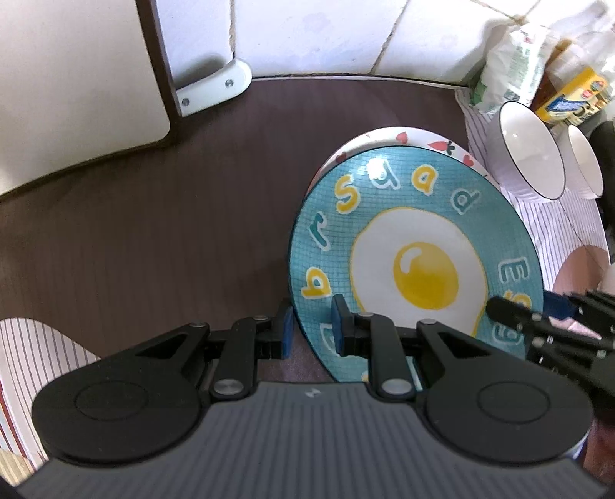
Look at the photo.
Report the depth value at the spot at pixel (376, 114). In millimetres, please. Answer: 252 millimetres
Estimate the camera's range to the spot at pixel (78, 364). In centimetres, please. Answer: 15.6 centimetres
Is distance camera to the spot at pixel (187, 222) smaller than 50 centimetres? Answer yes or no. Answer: yes
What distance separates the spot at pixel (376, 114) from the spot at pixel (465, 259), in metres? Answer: 0.155 metres
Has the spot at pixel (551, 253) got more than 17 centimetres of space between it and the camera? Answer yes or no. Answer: yes
